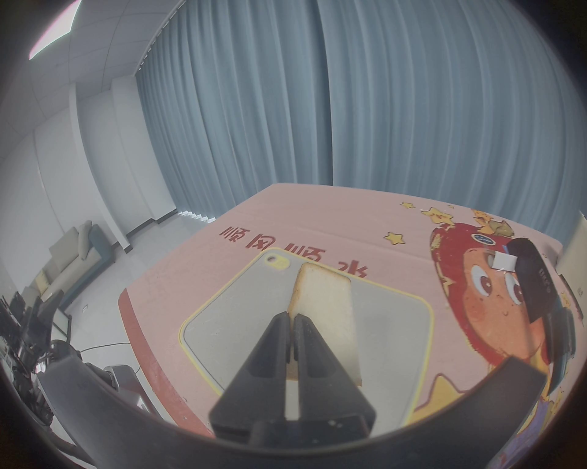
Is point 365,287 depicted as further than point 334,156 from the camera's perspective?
No

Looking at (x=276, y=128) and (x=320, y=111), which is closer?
(x=320, y=111)

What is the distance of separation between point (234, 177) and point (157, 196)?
2042mm

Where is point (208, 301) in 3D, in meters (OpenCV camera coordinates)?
(-0.116, 0.092, 0.192)

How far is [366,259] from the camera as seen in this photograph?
22.2 centimetres

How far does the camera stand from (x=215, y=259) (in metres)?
0.266

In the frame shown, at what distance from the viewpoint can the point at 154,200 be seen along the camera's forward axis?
7.395ft

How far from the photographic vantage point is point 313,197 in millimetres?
435

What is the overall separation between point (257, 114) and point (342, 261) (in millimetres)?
1236

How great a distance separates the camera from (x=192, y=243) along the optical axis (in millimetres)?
323

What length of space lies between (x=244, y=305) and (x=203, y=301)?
0.217ft

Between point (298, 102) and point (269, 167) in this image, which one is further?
point (269, 167)

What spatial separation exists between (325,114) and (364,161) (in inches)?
13.51

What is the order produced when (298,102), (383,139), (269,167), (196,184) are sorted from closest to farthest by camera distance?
(383,139)
(298,102)
(269,167)
(196,184)

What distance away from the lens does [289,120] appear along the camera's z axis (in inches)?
33.48

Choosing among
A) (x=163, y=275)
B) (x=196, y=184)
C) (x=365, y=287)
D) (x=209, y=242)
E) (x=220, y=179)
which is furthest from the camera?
(x=196, y=184)

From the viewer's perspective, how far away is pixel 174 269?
0.255m

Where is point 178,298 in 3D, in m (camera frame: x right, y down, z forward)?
(-0.176, 0.097, 0.200)

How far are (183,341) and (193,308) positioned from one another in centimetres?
4.9

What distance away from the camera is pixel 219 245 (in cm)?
30.2

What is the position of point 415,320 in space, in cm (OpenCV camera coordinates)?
(13.3, 9.3, 13.4)

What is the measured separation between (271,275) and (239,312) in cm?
6.7

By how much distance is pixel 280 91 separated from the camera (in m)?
0.769
